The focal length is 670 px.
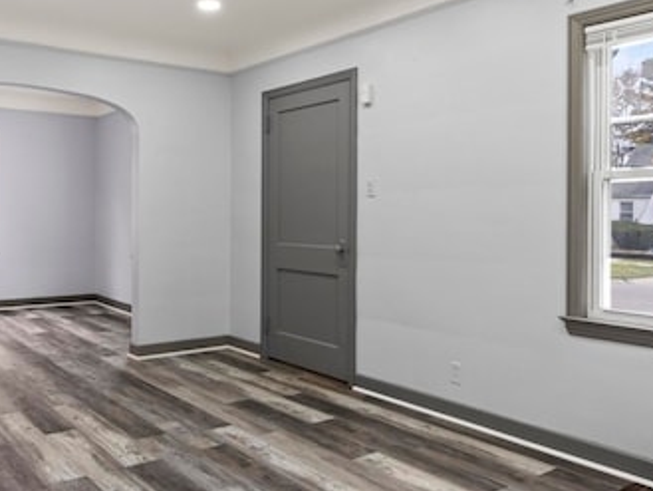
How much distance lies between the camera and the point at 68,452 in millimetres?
3337

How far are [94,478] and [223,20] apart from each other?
3.25 metres

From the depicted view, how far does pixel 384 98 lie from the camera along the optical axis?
4.49 meters

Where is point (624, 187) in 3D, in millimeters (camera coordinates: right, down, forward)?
(1416, -285, 3438)

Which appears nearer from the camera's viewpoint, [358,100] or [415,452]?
[415,452]

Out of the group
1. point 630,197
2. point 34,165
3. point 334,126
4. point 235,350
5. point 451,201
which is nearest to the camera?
point 630,197

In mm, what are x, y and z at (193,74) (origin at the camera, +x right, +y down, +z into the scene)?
(-1171, -1499, 5692)

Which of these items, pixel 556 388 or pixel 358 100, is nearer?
pixel 556 388

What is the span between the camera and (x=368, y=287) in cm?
465

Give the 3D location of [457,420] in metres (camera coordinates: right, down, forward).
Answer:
(0.74, 1.01, 4.07)

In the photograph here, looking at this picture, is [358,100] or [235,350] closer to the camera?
[358,100]

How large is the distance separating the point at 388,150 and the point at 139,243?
2.27 metres

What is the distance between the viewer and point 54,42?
15.7 feet

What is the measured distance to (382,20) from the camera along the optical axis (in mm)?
4439

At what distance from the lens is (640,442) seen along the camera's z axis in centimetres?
332

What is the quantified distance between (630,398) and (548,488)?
1.90ft

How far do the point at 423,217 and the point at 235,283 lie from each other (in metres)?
2.26

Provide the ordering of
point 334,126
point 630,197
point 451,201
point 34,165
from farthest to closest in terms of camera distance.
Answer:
point 34,165 → point 334,126 → point 451,201 → point 630,197

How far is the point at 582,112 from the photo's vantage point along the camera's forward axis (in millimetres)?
3481

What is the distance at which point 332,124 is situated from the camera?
193 inches

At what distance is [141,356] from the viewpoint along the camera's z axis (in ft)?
17.9

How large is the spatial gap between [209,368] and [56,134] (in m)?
4.39

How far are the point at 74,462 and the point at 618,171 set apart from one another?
9.84 feet
